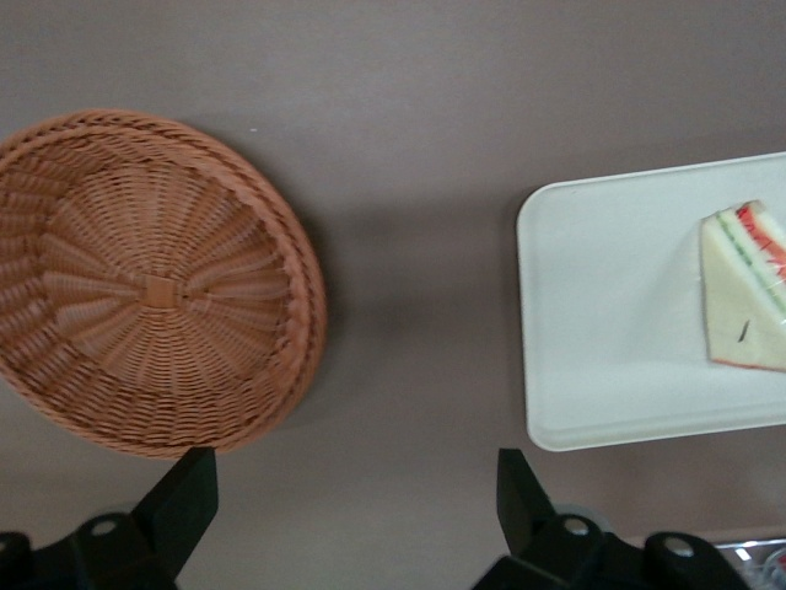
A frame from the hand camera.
lateral correction for the sandwich	33.5cm to the right
lateral correction for the reddish-brown woven basket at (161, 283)	19.3cm to the left
lateral correction for the cream tray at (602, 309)	20.4cm to the right
fingertips to the sandwich along approach axis	27.5cm
fingertip plane to the cream tray	27.8cm
